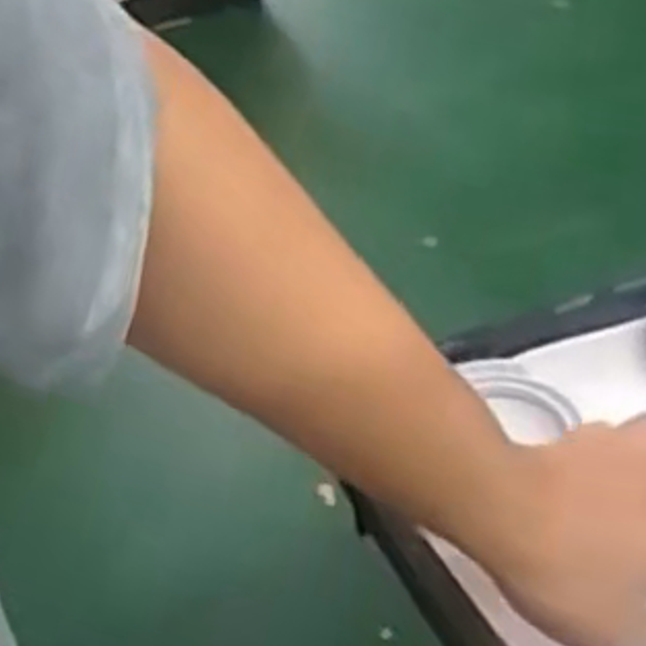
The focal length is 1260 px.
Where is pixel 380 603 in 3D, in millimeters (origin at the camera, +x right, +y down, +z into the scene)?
(66, 322, 1460)

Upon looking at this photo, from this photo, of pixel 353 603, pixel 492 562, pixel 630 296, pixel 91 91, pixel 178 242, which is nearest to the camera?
pixel 91 91

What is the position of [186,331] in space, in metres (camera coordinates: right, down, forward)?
(-0.048, 0.003, 0.446)

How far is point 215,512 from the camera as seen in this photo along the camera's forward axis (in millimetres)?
1507

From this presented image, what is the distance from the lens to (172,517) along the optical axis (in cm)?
151.7

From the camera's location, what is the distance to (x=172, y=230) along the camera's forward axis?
421 millimetres

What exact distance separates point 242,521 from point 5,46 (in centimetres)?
129.5

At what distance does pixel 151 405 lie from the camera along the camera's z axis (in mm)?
1491

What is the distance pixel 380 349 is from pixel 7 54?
228 mm

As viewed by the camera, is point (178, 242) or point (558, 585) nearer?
point (178, 242)

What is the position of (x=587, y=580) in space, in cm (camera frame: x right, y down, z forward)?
(10.3, 10.1, 50.2)

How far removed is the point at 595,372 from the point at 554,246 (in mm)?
1196

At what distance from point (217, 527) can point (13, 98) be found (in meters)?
1.292

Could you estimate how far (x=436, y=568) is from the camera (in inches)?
27.52

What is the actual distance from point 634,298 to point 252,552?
0.750 m

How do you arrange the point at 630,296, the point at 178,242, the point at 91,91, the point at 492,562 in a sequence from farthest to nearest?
the point at 630,296, the point at 492,562, the point at 178,242, the point at 91,91

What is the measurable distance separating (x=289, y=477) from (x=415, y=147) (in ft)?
2.901

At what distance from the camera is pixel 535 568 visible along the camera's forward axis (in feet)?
1.601

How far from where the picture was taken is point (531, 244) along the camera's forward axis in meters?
2.006

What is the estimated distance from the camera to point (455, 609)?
68.4 centimetres

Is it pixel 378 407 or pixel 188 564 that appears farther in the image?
pixel 188 564

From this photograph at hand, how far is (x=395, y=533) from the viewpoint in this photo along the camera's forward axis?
0.714 metres

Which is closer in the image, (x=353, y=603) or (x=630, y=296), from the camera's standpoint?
(x=630, y=296)
